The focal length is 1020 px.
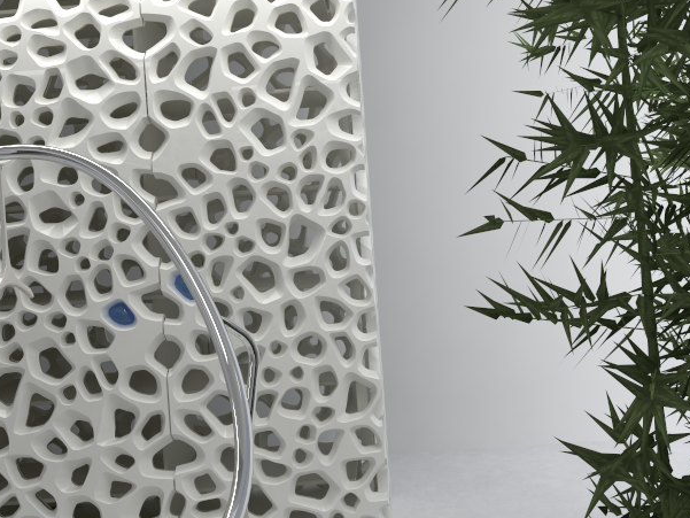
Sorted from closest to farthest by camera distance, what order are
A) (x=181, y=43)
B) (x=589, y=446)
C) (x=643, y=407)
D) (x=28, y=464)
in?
(x=643, y=407), (x=181, y=43), (x=28, y=464), (x=589, y=446)

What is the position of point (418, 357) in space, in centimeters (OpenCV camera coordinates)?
(51, 68, 708)

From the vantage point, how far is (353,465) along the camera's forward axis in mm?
5300

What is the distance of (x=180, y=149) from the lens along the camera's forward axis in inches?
189

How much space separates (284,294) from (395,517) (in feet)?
5.39

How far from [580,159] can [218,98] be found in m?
3.37

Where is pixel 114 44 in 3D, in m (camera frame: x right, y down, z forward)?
(-1.09, -1.01, 4.79)

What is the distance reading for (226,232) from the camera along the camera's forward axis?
15.9ft

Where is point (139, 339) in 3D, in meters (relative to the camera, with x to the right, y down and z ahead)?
(-0.97, 0.38, 4.85)

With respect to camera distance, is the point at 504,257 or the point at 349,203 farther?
the point at 504,257

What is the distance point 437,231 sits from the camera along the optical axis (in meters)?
7.03

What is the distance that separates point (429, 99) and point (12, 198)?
3.14m

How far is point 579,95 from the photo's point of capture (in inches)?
273

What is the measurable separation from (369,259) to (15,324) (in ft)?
5.56

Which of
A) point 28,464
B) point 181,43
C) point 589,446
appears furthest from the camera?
point 589,446

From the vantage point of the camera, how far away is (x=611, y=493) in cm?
582

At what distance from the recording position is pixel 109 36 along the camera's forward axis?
4.78 m

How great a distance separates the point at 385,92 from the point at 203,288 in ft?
12.0

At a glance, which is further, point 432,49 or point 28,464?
point 432,49

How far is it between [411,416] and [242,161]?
294cm

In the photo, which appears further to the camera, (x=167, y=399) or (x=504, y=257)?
(x=504, y=257)

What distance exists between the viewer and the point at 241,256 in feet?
15.8

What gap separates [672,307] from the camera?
199 cm
